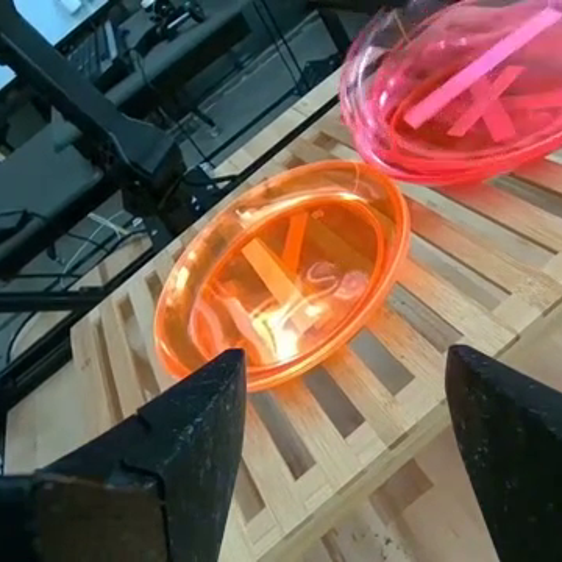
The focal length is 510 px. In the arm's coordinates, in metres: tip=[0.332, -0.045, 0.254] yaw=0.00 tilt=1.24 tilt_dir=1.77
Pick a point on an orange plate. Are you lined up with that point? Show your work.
Orange plate: at (281, 275)
Where the gripper would land if it went straight down: (482, 524)
Error right in the picture ≈ -0.073 m
Error up in the picture ≈ 0.150 m
Picture right, in the arm's axes = (cos(yaw), sin(yaw)) = (cos(0.00), sin(0.00)) = (1.000, 0.000)
Picture up, in the arm's axes = (-sin(yaw), cos(yaw)) = (0.000, 1.000)
Move = error right × picture right + error up × picture up = -0.073 × (1.000, 0.000) + 0.150 × (0.000, 1.000) = (-0.073, 0.150) m
Goal = tip + move = (0.332, -0.045) + (-0.073, 0.150) = (0.259, 0.105) m
Length of the move = √((-0.073)² + 0.150²) = 0.167 m
Lined up (within 0.02 m)? 0.167 ≥ 0.02, so no
